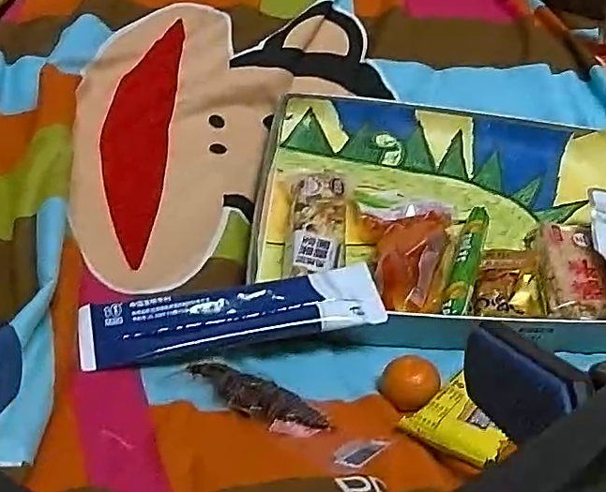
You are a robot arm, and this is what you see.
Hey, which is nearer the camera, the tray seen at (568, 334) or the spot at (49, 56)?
The tray seen at (568, 334)
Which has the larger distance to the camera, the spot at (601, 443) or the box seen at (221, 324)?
The box seen at (221, 324)
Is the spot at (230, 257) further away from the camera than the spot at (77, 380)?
Yes
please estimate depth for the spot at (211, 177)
526 mm
